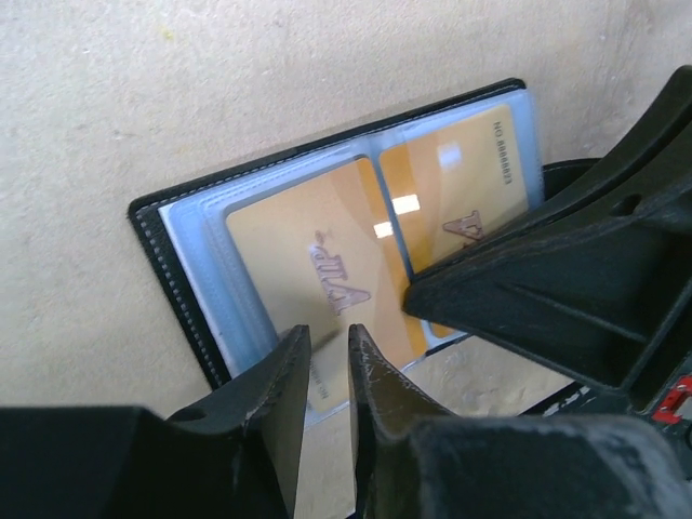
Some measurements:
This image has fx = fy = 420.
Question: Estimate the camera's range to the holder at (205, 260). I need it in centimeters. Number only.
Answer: 13.8

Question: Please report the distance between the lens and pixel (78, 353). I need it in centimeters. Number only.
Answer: 13.6

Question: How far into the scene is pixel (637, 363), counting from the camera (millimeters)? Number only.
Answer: 137

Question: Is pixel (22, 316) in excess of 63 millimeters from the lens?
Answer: Yes

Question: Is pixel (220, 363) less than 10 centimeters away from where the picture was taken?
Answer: No

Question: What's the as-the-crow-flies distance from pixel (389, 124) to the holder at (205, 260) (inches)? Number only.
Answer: 3.3

